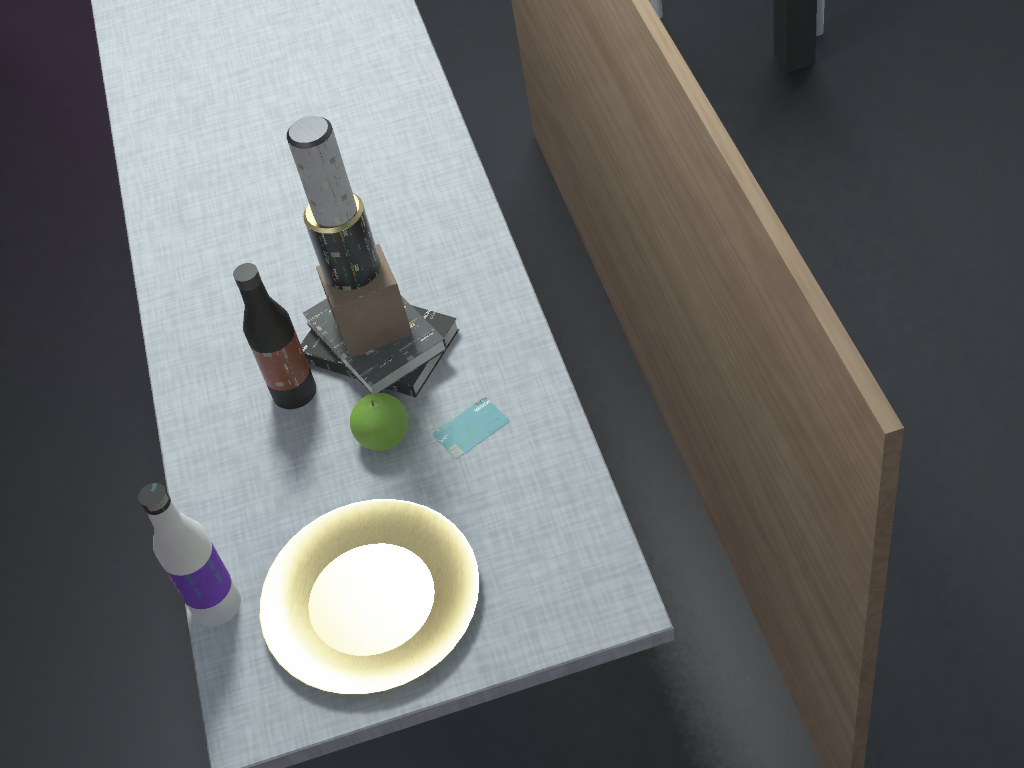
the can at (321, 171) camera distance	1.64 metres
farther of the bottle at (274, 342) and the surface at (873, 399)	the bottle at (274, 342)
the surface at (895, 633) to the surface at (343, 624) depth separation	0.67 metres
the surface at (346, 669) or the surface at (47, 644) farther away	the surface at (47, 644)
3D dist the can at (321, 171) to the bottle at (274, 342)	0.25 metres
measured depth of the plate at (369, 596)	1.68 metres
